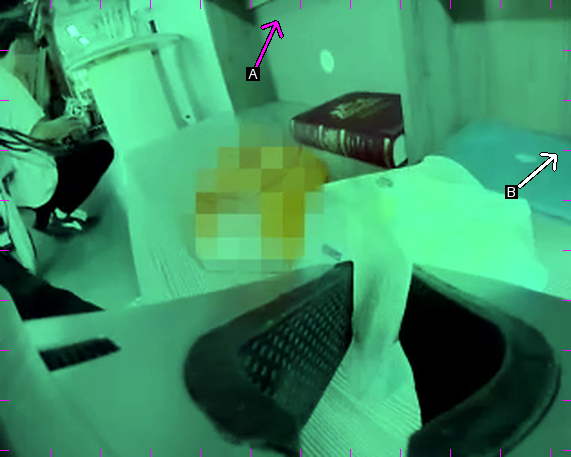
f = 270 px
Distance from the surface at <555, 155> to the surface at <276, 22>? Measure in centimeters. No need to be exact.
67 centimetres
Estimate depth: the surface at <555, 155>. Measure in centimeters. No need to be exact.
20 centimetres
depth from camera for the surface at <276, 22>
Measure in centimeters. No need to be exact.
57 centimetres
